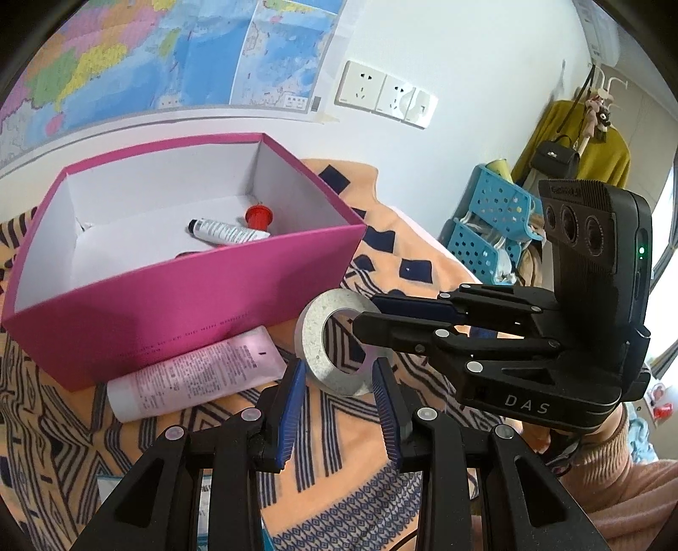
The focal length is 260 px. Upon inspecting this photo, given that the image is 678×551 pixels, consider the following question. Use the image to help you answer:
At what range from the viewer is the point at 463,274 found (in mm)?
400

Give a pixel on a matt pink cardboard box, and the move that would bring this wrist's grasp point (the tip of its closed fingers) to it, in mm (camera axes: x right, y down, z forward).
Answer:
(178,292), offset (-101, -39, 10)

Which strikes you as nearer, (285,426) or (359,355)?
(285,426)

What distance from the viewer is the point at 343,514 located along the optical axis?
14.1 centimetres

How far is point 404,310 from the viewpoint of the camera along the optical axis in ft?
0.51

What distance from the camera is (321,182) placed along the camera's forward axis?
240 millimetres

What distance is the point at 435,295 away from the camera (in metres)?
0.35

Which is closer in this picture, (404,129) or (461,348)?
(461,348)

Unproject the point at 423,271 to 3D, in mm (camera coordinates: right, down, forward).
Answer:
(124, -40, 376)

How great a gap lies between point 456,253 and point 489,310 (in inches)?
31.86

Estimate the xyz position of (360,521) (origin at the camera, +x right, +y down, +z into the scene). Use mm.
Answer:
(14, 161, 137)

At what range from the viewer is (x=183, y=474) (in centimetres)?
5.0

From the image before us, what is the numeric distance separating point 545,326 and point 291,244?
0.555 feet

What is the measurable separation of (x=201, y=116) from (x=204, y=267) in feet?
0.96

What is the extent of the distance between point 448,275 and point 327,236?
27.4 cm

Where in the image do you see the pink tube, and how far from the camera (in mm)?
(190, 377), 160 mm

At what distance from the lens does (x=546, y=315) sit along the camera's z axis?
0.12 meters

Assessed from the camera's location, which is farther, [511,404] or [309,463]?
[309,463]

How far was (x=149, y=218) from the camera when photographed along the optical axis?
0.904 feet
